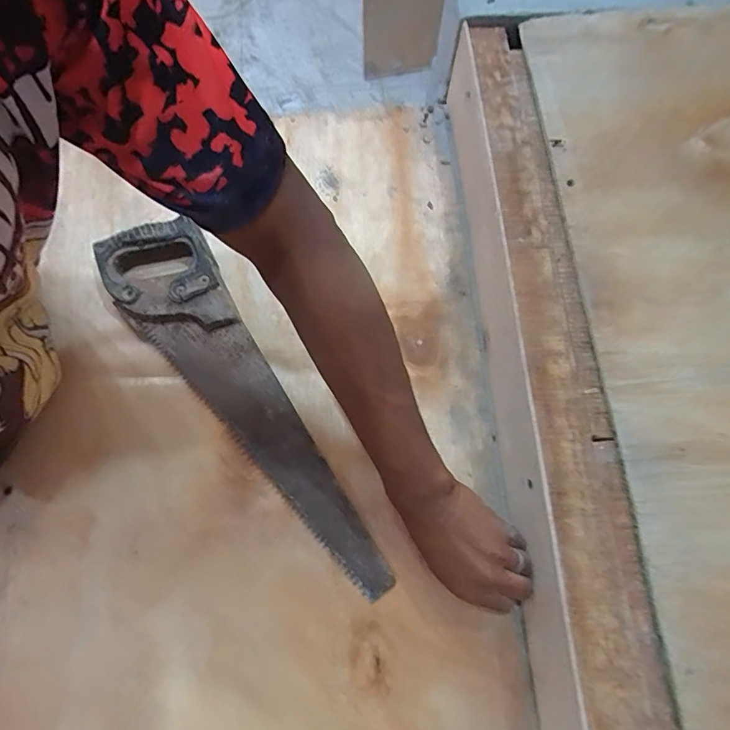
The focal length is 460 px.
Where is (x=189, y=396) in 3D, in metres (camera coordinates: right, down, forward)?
(-0.181, 0.032, 0.475)

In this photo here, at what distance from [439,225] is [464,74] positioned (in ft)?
0.539

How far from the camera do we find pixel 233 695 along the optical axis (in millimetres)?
402

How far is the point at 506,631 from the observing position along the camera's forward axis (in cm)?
41.1

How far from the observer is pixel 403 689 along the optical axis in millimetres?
397

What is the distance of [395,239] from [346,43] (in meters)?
1.458

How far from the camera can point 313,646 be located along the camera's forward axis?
16.15 inches

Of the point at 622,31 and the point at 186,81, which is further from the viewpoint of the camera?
the point at 622,31

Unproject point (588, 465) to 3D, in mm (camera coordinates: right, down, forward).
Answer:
(178, 80, 366)

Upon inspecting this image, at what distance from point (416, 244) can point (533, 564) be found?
1.146 ft

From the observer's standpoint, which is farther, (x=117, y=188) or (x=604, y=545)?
(x=117, y=188)

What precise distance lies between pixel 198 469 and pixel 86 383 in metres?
0.154

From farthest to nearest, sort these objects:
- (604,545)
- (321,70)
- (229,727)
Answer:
(321,70) > (229,727) > (604,545)

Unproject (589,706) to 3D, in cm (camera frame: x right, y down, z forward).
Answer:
(15.5, 23.5, 31.7)

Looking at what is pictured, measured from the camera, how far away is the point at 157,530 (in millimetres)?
442

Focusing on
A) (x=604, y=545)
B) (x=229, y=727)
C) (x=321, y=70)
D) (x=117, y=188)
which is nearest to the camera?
(x=604, y=545)

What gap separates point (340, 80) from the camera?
1655 mm

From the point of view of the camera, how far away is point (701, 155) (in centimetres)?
44.9

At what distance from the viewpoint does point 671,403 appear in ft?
1.230

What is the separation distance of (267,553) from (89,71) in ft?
1.265

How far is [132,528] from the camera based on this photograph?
1.451 feet

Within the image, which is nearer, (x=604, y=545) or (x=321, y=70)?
(x=604, y=545)

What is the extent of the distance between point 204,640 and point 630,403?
0.422 metres
